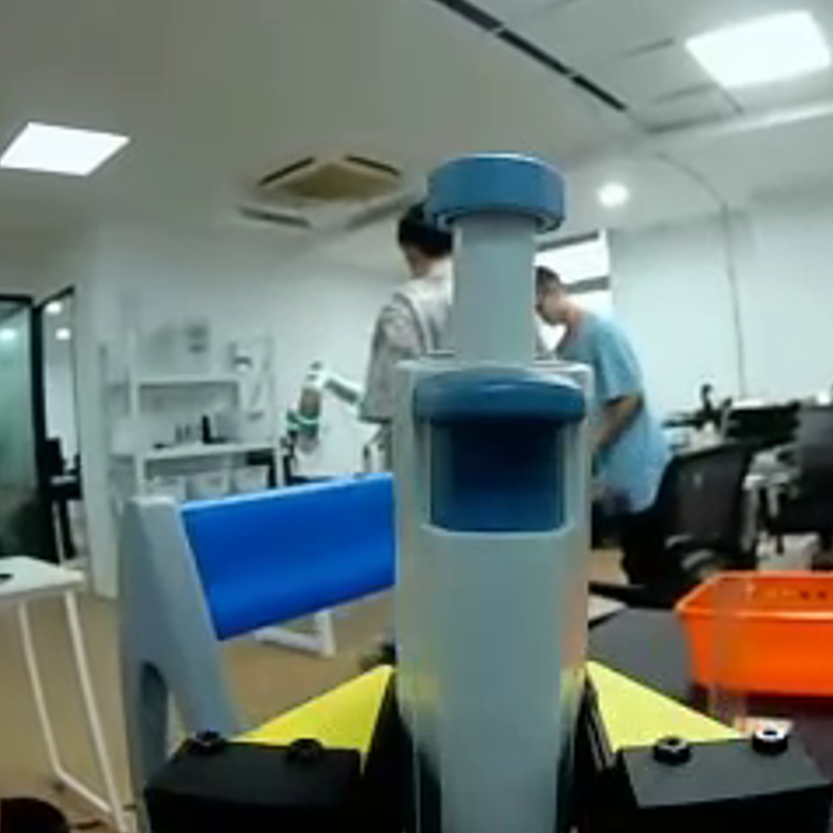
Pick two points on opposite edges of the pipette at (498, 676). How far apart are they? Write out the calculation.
Real span ≈ 2.0 cm
Edges: (397, 675), (583, 678)
Span in the image = √((583 − 397)² + (678 − 675)²) = 186 px
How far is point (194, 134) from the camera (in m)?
3.492
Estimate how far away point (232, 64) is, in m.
2.854
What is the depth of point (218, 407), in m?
5.061
